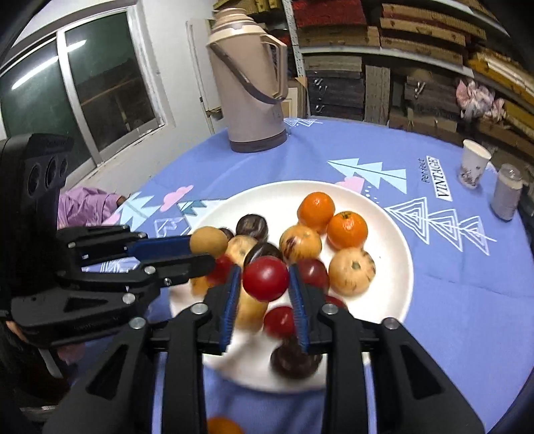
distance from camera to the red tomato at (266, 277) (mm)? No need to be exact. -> Estimated at 107 mm.
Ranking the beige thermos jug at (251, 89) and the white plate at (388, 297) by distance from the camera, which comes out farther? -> The beige thermos jug is more distant.
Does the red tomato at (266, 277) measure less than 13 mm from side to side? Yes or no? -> no
